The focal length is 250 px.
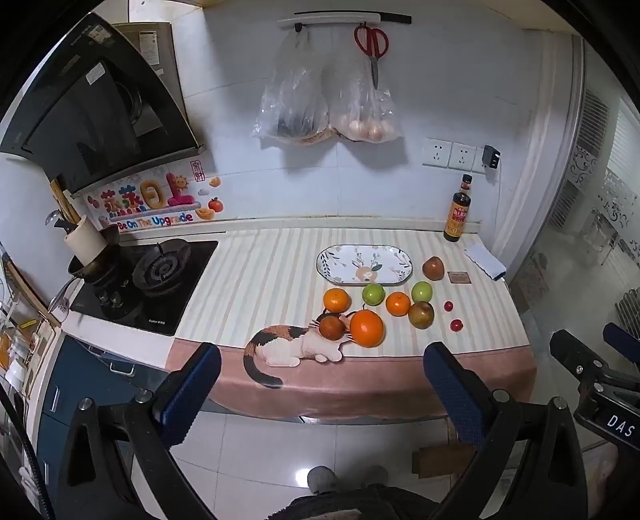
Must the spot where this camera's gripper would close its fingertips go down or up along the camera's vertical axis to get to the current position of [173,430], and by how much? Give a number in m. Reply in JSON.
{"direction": "down", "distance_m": 0.022}

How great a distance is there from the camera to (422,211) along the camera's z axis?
77.5 cm

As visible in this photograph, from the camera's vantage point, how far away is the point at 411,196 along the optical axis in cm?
73.9

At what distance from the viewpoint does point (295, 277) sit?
693 millimetres

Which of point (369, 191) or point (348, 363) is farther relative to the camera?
point (369, 191)

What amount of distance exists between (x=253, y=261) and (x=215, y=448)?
1023 mm

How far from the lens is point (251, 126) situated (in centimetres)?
59.5

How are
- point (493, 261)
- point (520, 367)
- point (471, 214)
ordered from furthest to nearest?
point (471, 214) > point (493, 261) > point (520, 367)

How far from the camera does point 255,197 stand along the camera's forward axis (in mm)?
780

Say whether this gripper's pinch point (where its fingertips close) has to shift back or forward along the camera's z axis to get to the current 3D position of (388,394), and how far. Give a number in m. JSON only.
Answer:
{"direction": "forward", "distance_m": 0.327}

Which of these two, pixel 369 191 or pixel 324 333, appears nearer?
pixel 324 333

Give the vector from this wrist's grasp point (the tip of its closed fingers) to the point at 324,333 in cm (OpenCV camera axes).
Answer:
(0.7, 10.2, 40.0)

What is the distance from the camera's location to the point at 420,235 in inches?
31.40

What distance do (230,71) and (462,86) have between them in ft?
2.08

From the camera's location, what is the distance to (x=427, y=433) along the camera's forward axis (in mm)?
948

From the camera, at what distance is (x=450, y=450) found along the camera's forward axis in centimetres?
82.0

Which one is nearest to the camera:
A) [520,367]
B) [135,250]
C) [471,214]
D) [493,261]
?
[520,367]

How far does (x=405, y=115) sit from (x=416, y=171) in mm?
186

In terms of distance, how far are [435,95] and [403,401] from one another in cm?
78.2

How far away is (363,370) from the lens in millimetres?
492

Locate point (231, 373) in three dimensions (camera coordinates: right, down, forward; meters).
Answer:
(-0.205, 0.232, 0.496)

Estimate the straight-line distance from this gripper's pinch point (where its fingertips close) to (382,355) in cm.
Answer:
43.4

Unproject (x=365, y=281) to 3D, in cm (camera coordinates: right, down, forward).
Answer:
(11.8, 2.5, 65.9)

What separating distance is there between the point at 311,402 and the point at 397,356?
22.0 centimetres

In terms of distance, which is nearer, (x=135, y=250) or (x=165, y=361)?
(x=165, y=361)

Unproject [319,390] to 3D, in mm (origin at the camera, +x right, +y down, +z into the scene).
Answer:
(-5, 248, 469)

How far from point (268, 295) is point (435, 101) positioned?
0.71 metres
